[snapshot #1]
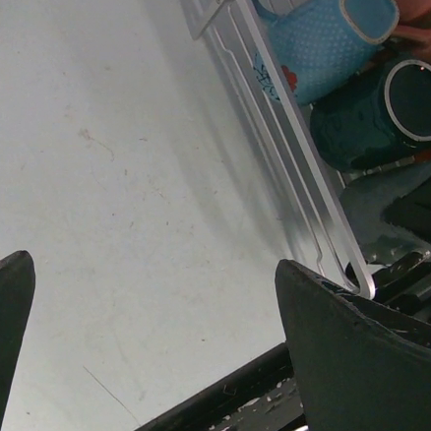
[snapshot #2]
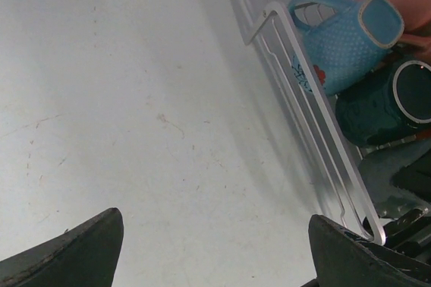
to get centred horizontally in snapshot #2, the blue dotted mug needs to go left.
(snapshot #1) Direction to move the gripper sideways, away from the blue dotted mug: left.
